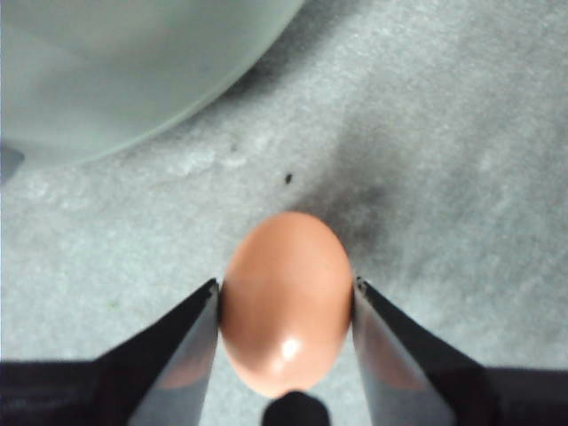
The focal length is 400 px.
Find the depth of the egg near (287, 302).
10.9 centimeters, roughly.
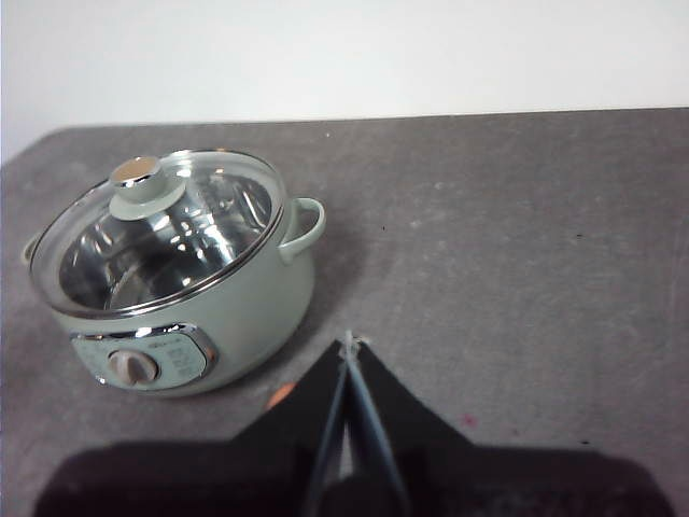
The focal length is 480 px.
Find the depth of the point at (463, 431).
40.0 centimeters, roughly.
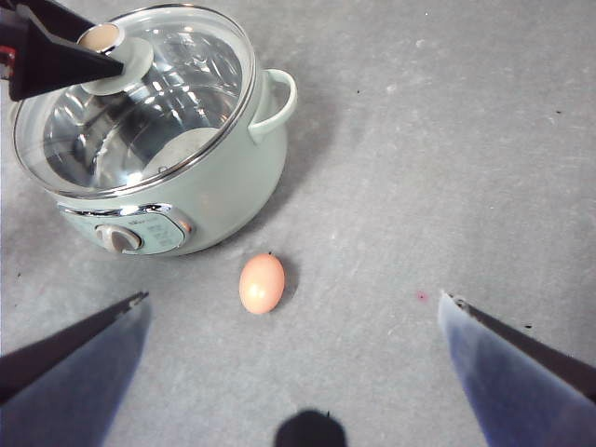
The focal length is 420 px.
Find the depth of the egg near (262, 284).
38.5 centimeters, roughly.
